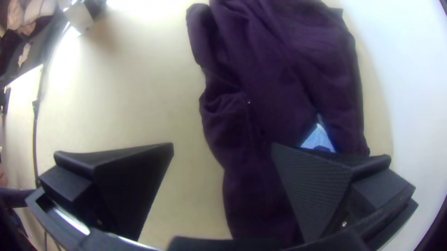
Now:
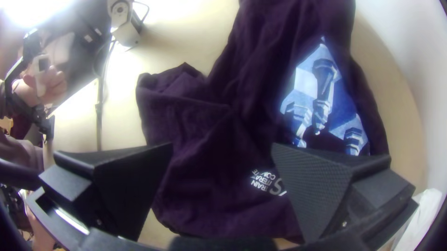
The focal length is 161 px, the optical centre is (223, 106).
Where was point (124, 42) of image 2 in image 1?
[75, 24]
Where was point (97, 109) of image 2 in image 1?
[34, 107]
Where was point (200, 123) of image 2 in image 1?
hidden
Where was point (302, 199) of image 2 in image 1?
on the gripper
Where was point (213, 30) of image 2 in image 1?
[176, 37]
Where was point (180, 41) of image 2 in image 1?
[129, 42]
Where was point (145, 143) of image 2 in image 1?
hidden
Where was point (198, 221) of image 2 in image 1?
out of view
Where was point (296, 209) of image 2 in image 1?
on the gripper
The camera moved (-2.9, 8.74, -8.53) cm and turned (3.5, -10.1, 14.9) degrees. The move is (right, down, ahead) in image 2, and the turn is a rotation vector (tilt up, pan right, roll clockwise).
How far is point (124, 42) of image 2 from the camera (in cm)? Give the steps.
Match in image 1: (75, 24)
Lens distortion: too large to triangulate
Estimated depth ≈ 30.7 cm
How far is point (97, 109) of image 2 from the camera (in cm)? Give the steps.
Match in image 1: (34, 107)
Lens distortion: too large to triangulate
Estimated depth ≈ 26.2 cm
